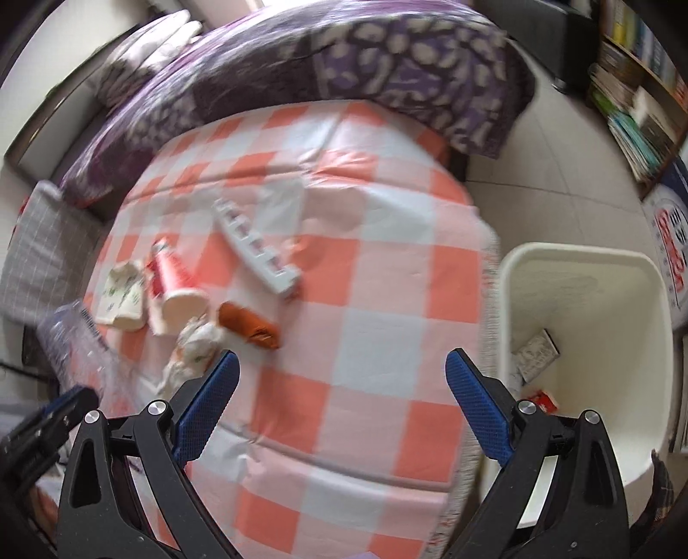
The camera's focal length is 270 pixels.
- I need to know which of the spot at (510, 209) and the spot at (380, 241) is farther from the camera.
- The spot at (510, 209)
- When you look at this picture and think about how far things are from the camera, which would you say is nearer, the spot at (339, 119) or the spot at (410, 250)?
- The spot at (410, 250)
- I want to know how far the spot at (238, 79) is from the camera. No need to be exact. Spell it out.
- Three hundred twenty millimetres
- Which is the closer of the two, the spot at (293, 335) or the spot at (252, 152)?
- The spot at (293, 335)
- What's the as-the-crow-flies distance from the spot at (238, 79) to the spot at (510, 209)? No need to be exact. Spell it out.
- Five hundred sixty-seven millimetres
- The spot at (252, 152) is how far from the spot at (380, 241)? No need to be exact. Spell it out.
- Two hundred four millimetres
